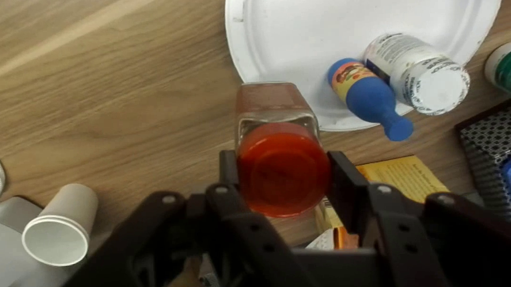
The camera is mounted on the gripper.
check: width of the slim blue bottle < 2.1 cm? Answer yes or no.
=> no
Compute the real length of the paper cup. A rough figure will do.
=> 8 cm
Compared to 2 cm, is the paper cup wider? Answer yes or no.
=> yes
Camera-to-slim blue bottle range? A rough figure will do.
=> 26 cm
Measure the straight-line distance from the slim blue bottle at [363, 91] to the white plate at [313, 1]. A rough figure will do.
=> 9 cm
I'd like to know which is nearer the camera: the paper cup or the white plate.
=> the white plate
